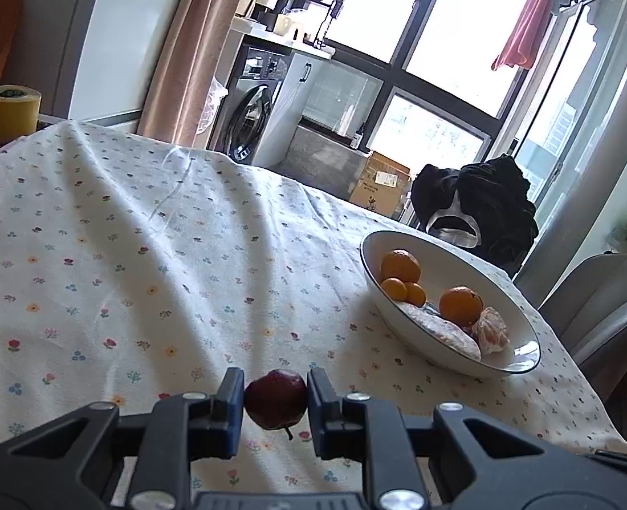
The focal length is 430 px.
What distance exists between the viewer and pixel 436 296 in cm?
44.1

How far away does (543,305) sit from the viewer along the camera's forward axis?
4.231ft

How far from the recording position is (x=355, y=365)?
0.297m

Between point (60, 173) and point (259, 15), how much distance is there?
6.272 feet

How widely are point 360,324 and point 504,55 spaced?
2.229 m

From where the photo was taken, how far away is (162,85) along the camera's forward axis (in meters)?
1.128

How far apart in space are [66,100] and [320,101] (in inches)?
89.70

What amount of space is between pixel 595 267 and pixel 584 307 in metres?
0.139

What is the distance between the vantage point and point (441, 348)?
305 mm

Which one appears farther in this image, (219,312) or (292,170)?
(292,170)

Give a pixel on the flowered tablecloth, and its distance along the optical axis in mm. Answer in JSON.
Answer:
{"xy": [83, 268], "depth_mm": 260}

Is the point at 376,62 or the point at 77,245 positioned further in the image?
the point at 376,62

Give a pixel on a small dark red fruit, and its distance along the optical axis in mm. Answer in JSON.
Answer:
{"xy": [275, 399], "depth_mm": 128}

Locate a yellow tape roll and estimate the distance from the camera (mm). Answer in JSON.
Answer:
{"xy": [7, 112], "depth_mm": 353}

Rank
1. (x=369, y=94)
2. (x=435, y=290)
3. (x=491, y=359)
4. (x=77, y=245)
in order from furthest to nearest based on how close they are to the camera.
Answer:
(x=369, y=94) → (x=435, y=290) → (x=491, y=359) → (x=77, y=245)

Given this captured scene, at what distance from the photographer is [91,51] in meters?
0.799

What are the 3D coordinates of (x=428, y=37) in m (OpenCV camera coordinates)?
(0.792, -1.458, 2.512)

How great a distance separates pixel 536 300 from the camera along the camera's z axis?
133.9 cm

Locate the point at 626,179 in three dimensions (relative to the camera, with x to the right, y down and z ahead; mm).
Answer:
(1058, -266, 1126)

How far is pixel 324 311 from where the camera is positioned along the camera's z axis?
1.129 ft
